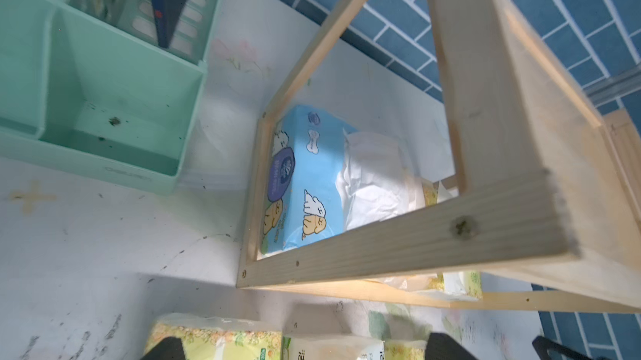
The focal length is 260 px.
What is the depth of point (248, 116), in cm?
29.8
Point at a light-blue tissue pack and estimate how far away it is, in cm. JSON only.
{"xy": [303, 208], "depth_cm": 21.0}
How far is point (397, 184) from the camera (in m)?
0.25
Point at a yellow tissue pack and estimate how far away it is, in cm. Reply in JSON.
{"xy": [232, 351], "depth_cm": 18.6}
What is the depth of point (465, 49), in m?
0.09
